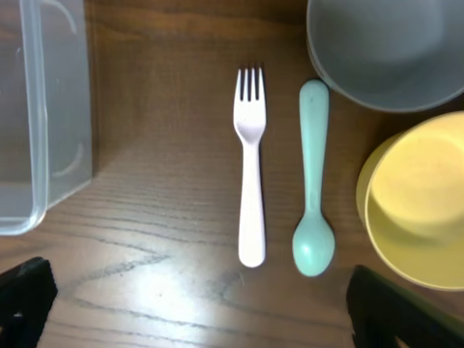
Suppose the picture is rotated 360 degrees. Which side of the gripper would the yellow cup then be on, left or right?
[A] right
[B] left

A

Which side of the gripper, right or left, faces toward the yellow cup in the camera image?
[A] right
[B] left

A

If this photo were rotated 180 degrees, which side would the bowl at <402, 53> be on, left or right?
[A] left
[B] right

A

